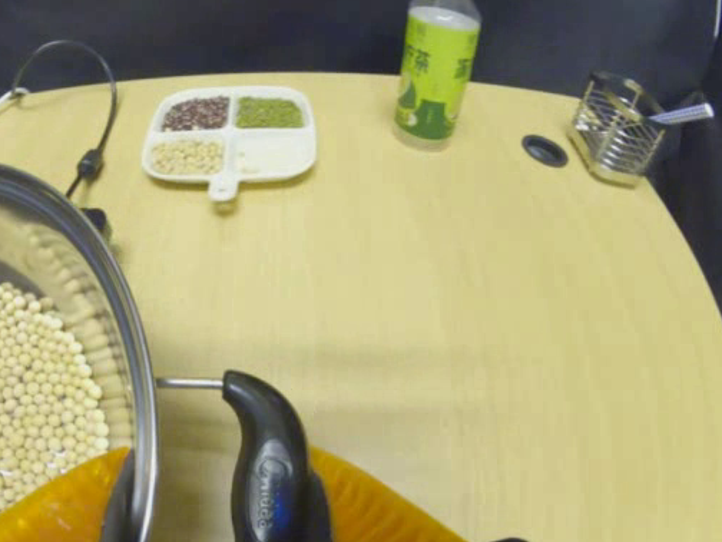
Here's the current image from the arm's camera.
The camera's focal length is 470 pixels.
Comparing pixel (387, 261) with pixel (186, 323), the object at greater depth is pixel (387, 261).
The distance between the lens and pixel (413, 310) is 0.33 m.
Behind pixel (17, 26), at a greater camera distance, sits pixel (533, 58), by 0.24 m.
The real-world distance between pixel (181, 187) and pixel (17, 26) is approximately 0.42 m.
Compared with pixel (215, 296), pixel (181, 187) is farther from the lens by 0.06 m.
